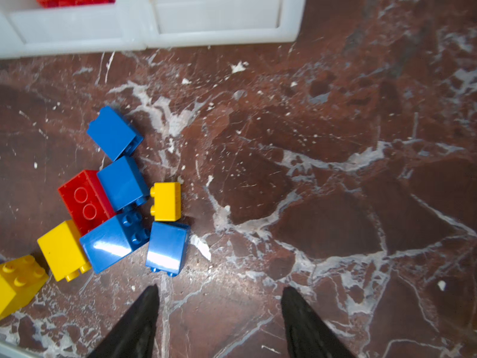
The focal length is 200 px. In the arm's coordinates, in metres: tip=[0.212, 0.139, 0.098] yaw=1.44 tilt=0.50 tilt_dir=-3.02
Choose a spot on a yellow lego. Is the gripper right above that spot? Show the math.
Yellow lego: pixel (15, 280)
Spot straight below the gripper: (229, 239)
Offset right in the picture ≈ -0.194 m
Offset up in the picture ≈ -0.032 m
Picture right, in the arm's axes = (cos(yaw), sin(yaw)) = (cos(1.44), sin(1.44)) = (0.130, 0.991)
Picture up, in the arm's axes = (-sin(yaw), cos(yaw)) = (-0.991, 0.130)
Move = offset right * picture right + offset up * picture up = -0.194 * (0.130, 0.991) + (-0.032) * (-0.991, 0.130) = (0.006, -0.196) m
Target = tip + move = (0.212, 0.139) + (0.006, -0.196) = (0.218, -0.057) m
Distance to move = sqrt(0.006^2 + (-0.196)^2) = 0.196 m
Lined up (within 0.02 m)? 0.196 >= 0.02, so no
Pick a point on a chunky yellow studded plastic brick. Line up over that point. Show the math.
Chunky yellow studded plastic brick: pixel (166, 191)
Spot straight below the gripper: (229, 239)
Offset right in the picture ≈ -0.054 m
Offset up in the picture ≈ 0.042 m
Picture right, in the arm's axes = (cos(yaw), sin(yaw)) = (cos(1.44), sin(1.44)) = (0.130, 0.991)
Picture up, in the arm's axes = (-sin(yaw), cos(yaw)) = (-0.991, 0.130)
Move = offset right * picture right + offset up * picture up = -0.054 * (0.130, 0.991) + 0.042 * (-0.991, 0.130) = (-0.049, -0.048) m
Target = tip + move = (0.212, 0.139) + (-0.049, -0.048) = (0.163, 0.091) m
Distance to move = sqrt((-0.049)^2 + (-0.048)^2) = 0.069 m
Lined up already (within 0.02 m)? 0.069 >= 0.02, so no
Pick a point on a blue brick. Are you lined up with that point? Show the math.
Blue brick: pixel (114, 134)
Spot straight below the gripper: (229, 239)
Offset right in the picture ≈ -0.102 m
Offset up in the picture ≈ 0.091 m
Picture right, in the arm's axes = (cos(yaw), sin(yaw)) = (cos(1.44), sin(1.44)) = (0.130, 0.991)
Picture up, in the arm's axes = (-sin(yaw), cos(yaw)) = (-0.991, 0.130)
Move = offset right * picture right + offset up * picture up = -0.102 * (0.130, 0.991) + 0.091 * (-0.991, 0.130) = (-0.103, -0.089) m
Target = tip + move = (0.212, 0.139) + (-0.103, -0.089) = (0.109, 0.050) m
Distance to move = sqrt((-0.103)^2 + (-0.089)^2) = 0.136 m
Lined up (within 0.02 m)? 0.136 >= 0.02, so no
